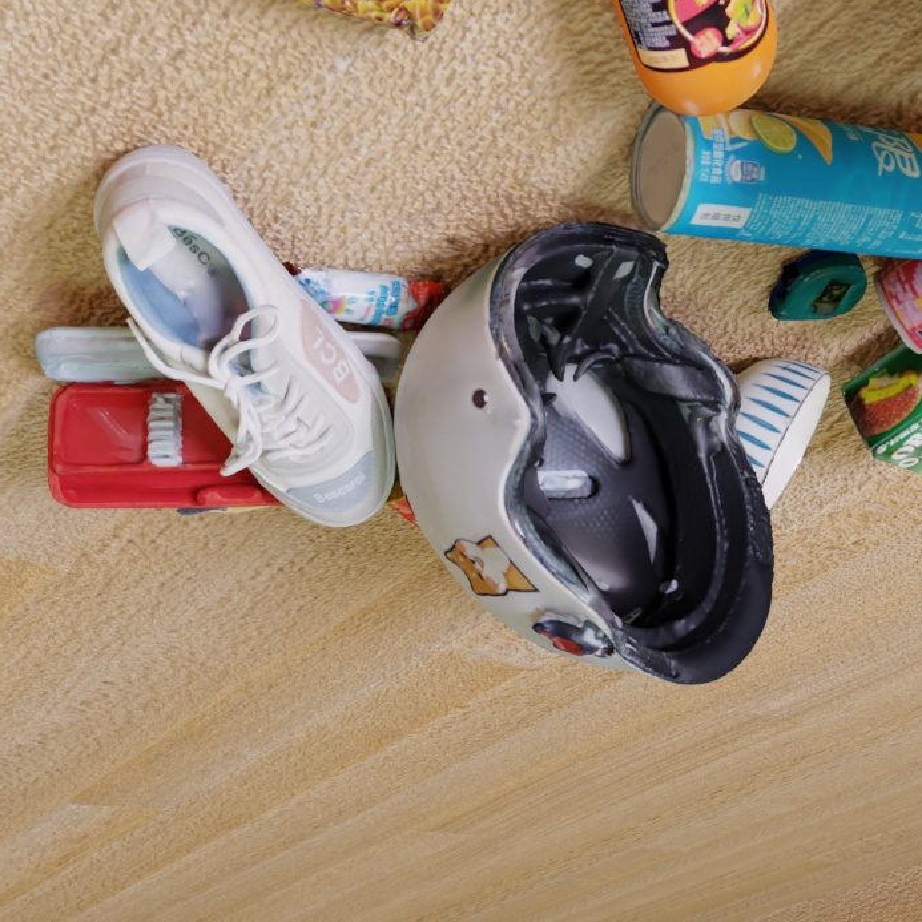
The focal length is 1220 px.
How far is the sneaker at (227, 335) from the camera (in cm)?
63.0
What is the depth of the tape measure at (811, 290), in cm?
77.0
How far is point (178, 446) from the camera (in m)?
0.661
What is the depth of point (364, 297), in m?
0.685
